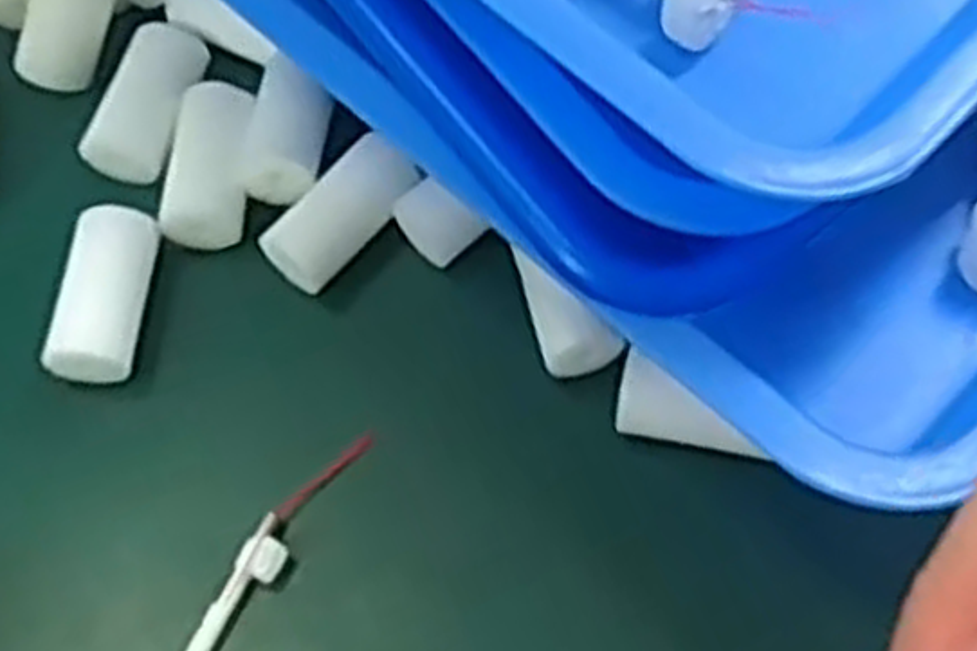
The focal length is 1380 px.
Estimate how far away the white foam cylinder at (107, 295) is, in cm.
34.0
